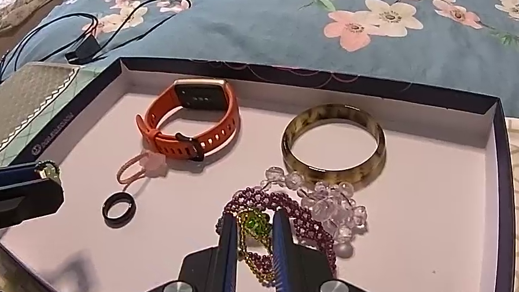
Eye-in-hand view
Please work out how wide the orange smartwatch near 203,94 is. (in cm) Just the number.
6.6
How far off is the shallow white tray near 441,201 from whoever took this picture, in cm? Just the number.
16.8
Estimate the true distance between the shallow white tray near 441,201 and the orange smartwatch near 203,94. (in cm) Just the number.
17.0
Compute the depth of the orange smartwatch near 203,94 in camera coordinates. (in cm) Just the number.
24.9
